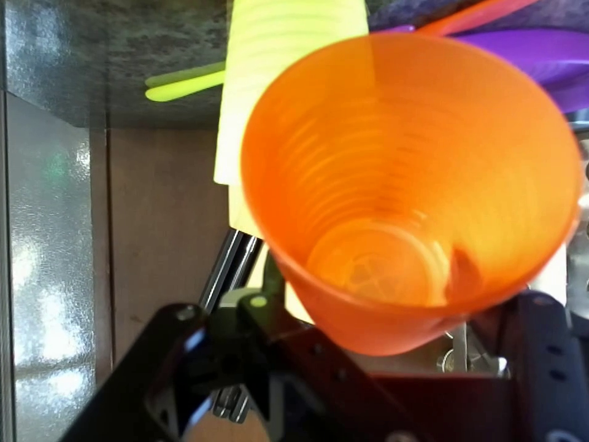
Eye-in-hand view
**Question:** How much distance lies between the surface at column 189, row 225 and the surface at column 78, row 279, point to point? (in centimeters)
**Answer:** Approximately 15.9 centimeters.

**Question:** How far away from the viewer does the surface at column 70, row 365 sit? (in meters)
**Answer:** 0.572 meters.

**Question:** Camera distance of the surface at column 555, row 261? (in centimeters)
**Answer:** Looks like 45.1 centimeters.

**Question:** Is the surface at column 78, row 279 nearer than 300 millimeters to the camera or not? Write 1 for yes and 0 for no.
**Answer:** 0

